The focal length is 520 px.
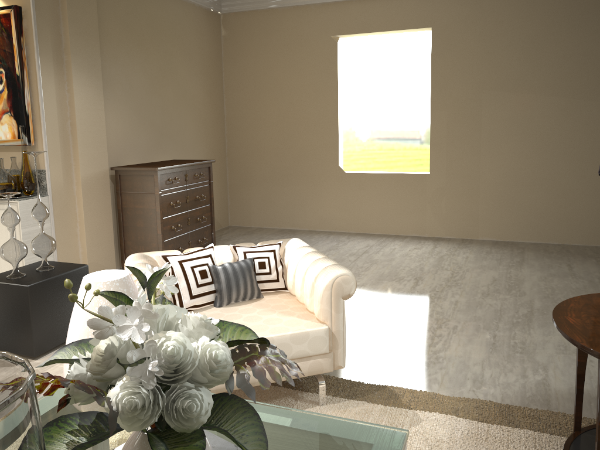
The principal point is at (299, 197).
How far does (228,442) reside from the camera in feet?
4.00

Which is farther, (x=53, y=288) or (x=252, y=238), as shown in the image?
(x=252, y=238)

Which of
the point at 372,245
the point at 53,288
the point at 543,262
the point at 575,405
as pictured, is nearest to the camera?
the point at 575,405

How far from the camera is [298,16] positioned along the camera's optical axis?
515 centimetres

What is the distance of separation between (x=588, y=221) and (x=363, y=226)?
1.99 m

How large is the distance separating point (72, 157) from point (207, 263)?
76.4 inches

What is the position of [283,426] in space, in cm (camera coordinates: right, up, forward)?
(-23, -323, 730)

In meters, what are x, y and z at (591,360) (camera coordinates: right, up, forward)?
(1.34, -0.75, 2.38)

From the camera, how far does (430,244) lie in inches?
184

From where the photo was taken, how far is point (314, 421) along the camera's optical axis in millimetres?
7201

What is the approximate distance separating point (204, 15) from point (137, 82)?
1319 mm

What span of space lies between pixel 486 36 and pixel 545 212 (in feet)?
5.40

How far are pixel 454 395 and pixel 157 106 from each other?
341cm

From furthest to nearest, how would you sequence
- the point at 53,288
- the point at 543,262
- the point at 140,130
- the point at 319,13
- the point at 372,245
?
the point at 319,13
the point at 372,245
the point at 140,130
the point at 543,262
the point at 53,288

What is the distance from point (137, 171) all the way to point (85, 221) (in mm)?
509

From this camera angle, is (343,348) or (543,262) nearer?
(343,348)

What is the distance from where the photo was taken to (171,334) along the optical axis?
1.01 metres

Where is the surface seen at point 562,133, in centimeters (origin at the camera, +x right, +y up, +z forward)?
(226, 54, 446)

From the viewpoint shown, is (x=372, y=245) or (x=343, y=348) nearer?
(x=343, y=348)

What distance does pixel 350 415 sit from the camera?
1.94 meters

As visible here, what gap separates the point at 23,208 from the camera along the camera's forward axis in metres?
3.25

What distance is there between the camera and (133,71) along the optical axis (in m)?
4.18

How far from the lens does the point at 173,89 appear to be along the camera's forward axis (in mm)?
4700
